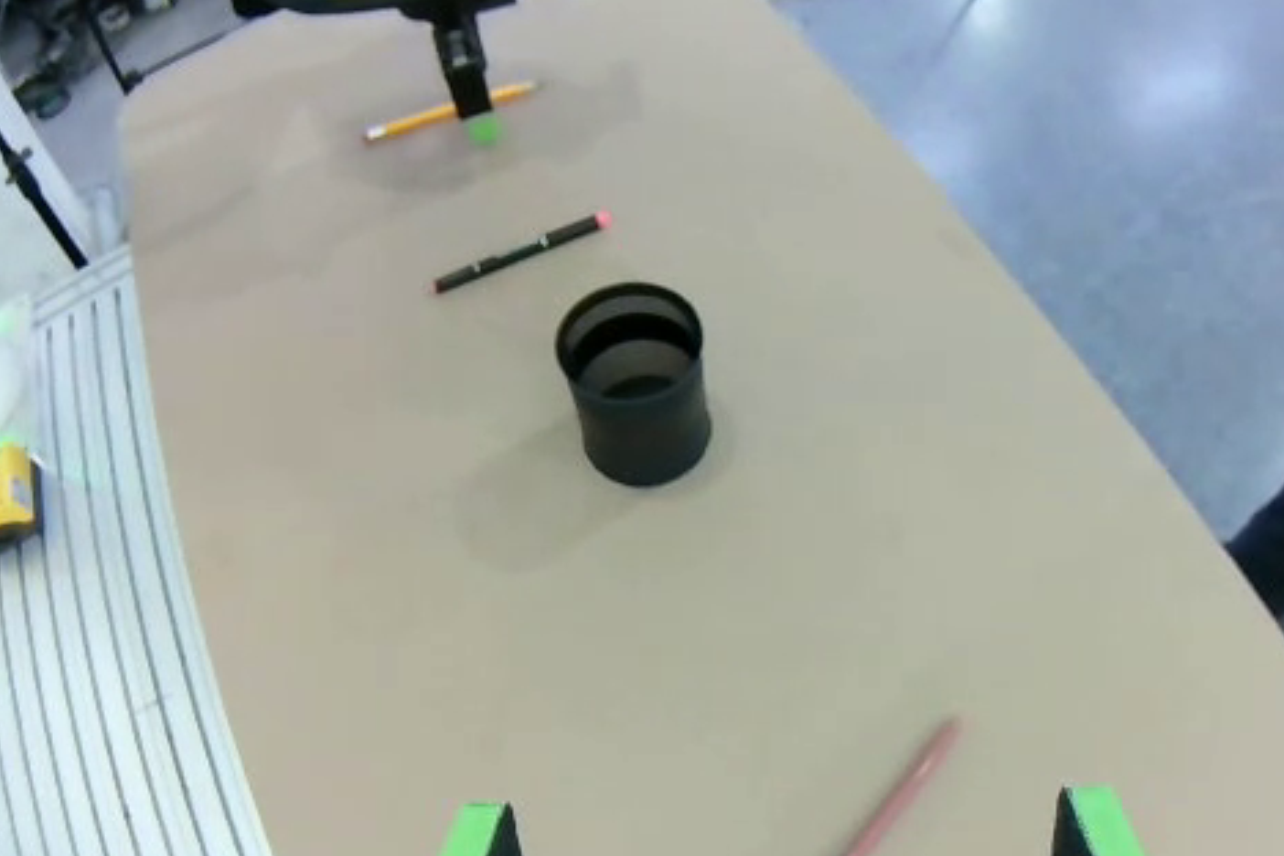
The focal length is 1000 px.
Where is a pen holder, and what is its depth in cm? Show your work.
Position in the image: (635, 336)
Opposite edges: (612, 286), (670, 477)
Span in the image = √((670 − 612)² + (477 − 286)²) = 200 px
Real span ≈ 12.0 cm
Depth = focal length × real span ÷ span in the image = 1000 × 12.0 ÷ 200 = 60.0 cm
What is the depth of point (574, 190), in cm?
71.4
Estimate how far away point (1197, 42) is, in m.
2.259
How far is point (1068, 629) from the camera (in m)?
0.572
